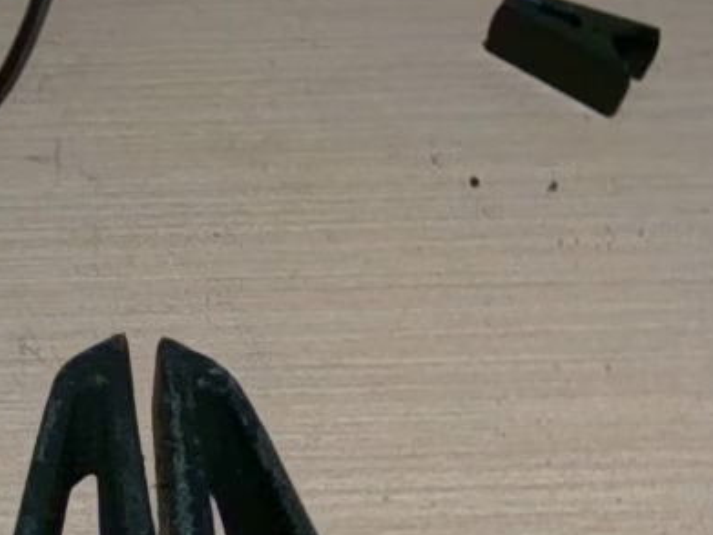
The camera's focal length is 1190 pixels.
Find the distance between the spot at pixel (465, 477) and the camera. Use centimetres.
Somewhere near 34.8 centimetres.
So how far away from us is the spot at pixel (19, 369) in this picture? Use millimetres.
349 millimetres, roughly.
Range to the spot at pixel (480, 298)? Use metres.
I'd estimate 0.398 metres.
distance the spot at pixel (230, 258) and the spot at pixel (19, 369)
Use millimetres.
Looks like 83 millimetres.
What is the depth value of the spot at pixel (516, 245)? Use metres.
I'd say 0.418 metres.
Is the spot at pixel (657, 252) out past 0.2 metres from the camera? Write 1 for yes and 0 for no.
1
